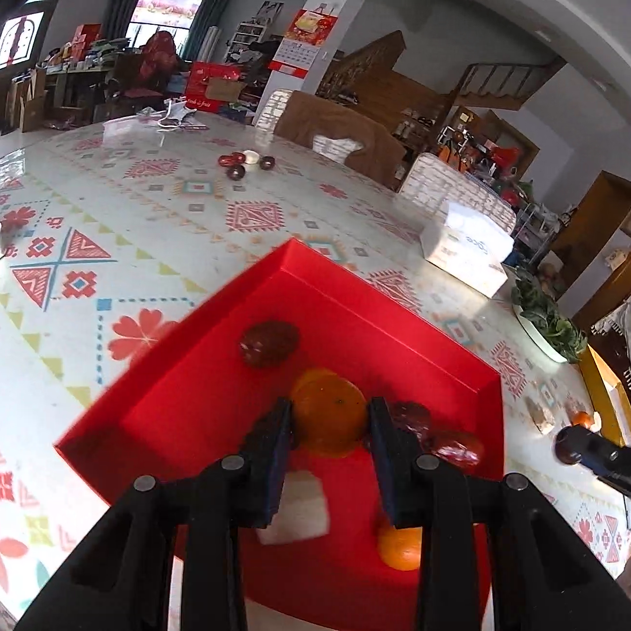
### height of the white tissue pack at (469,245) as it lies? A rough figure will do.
0.09 m

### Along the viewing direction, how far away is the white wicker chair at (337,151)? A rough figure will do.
0.79 m

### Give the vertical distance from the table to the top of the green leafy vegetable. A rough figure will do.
0.05 m

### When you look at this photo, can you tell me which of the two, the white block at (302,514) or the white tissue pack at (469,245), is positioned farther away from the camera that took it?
the white tissue pack

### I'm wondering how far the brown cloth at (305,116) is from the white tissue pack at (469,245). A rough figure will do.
0.68 m

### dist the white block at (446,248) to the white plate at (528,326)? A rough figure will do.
0.21 m

